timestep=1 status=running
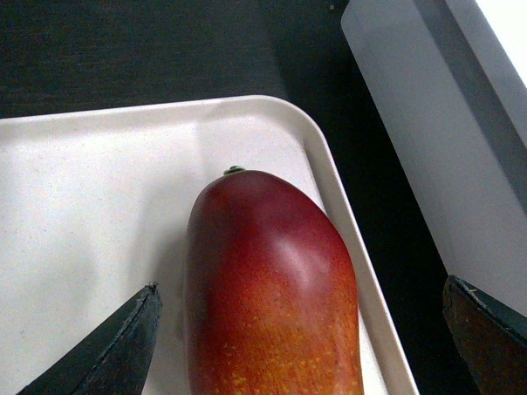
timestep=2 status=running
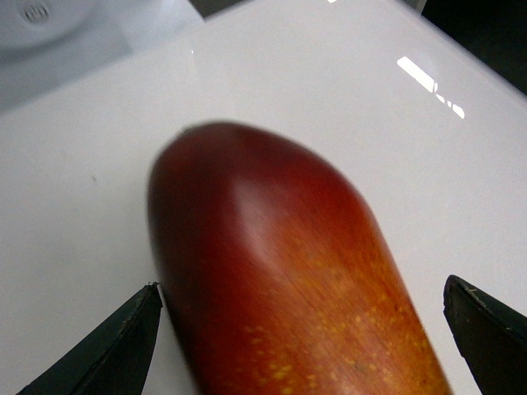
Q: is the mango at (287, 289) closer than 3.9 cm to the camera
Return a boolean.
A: false
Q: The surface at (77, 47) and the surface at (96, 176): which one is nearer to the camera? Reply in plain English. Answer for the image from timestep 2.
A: Of the surface at (77, 47) and the surface at (96, 176), the lower depth value goes to the surface at (96, 176).
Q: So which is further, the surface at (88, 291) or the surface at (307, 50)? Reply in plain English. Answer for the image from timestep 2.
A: Of the surface at (88, 291) and the surface at (307, 50), the one with the larger depth is the surface at (307, 50).
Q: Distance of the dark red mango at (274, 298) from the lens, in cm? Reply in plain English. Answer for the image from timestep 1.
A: The depth at the dark red mango at (274, 298) is 10.1 cm.
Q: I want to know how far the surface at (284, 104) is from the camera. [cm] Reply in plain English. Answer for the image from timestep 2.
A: The depth of the surface at (284, 104) is 16.4 cm.
